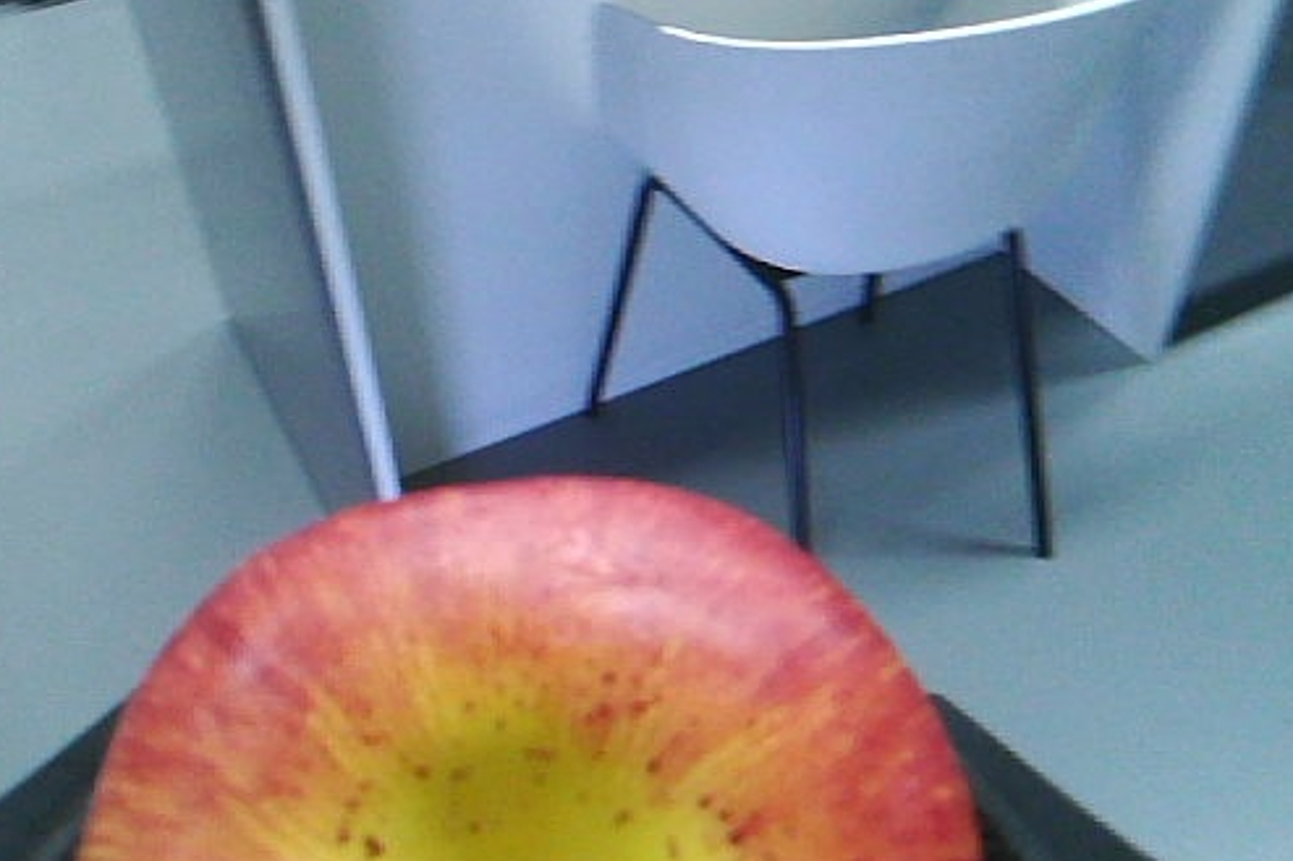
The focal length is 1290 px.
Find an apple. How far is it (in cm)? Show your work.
Location: (527, 815)
Edge pixels: (92, 803), (972, 803)
Size in pixels = 972 - 92 = 880 px
Actual size ≈ 6.2 cm
Depth = focal length × actual size / size in pixels = 1290 × 6.2 / 880 = 9.1 cm
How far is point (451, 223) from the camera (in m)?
1.49
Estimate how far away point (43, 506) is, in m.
1.80
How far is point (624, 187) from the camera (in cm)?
157.6
